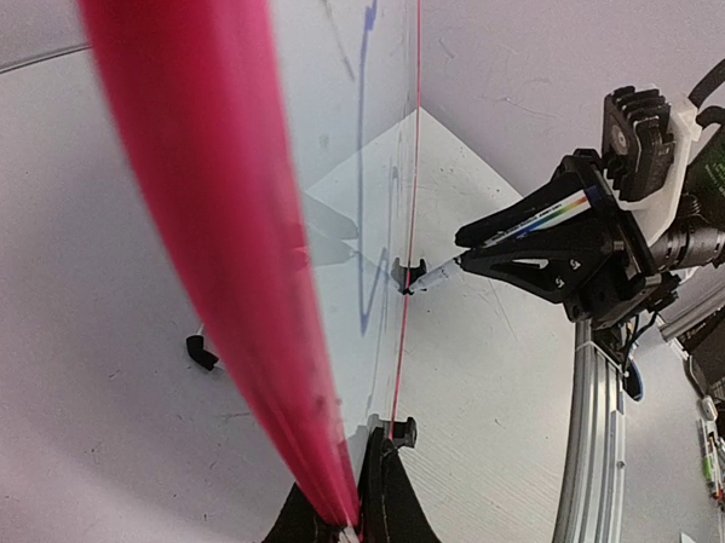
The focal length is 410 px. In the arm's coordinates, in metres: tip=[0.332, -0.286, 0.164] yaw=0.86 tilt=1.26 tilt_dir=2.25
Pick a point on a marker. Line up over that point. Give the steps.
Marker: at (573, 204)
Where the gripper would land: (217, 507)
Error right in the picture ≈ 0.115 m
Error up in the picture ≈ 0.127 m
Picture right, in the arm's axes = (cos(yaw), sin(yaw)) = (cos(0.86), sin(0.86)) = (0.652, 0.758)
Picture up, in the arm's axes = (-sin(yaw), cos(yaw)) = (-0.758, 0.652)
Move = error right * picture right + error up * picture up = 0.115 * (0.652, 0.758) + 0.127 * (-0.758, 0.652) = (-0.021, 0.170) m
Target = tip + move = (0.332, -0.286) + (-0.021, 0.170) = (0.311, -0.116) m
Length of the move = sqrt((-0.021)^2 + 0.170^2) = 0.171 m
Lined up already (within 0.02 m)? 0.171 >= 0.02, so no
